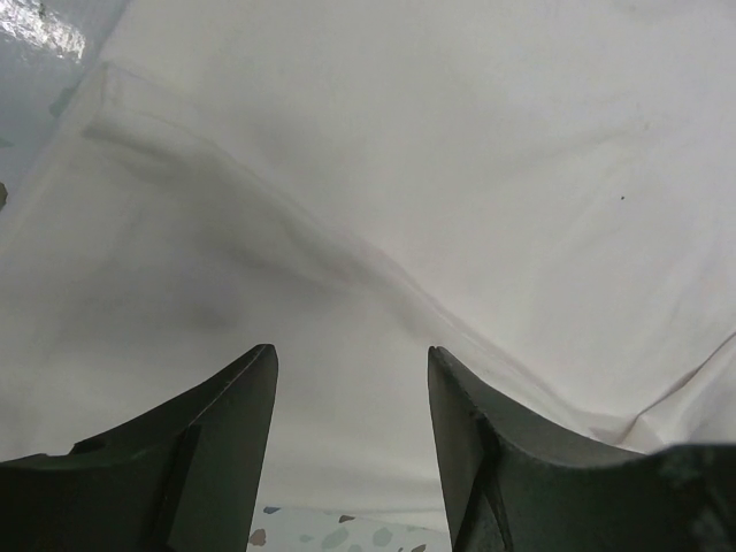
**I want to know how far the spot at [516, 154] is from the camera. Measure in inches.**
8.1

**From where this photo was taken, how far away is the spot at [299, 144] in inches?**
6.3

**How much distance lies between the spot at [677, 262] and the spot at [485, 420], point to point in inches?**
11.2

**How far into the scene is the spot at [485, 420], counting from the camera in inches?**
3.3

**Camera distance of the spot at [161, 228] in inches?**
5.9

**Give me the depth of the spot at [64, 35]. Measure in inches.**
4.8

